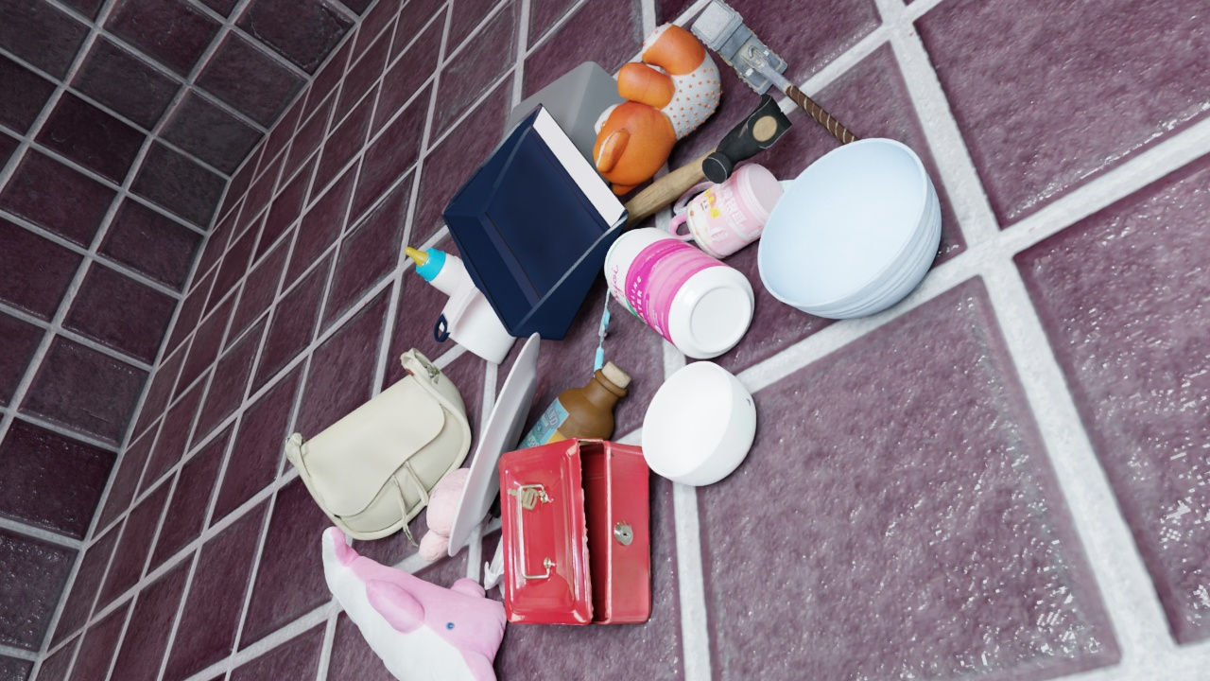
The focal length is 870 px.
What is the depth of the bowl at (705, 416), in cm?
74.4
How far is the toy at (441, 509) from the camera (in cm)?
98.3
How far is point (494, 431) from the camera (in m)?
0.888
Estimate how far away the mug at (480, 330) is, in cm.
111.7
